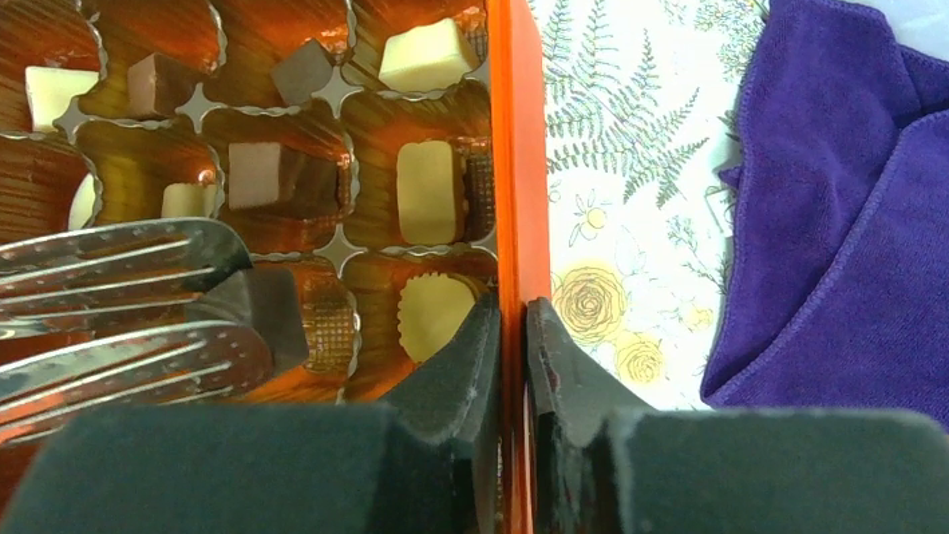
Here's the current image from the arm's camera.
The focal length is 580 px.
> Is the white tag seen at (719, 201) farther from the right or left edge of the photo?
Left
> If the camera had to face the white tag seen at (719, 201) squarely, which way would it rotate, right or left?
Right
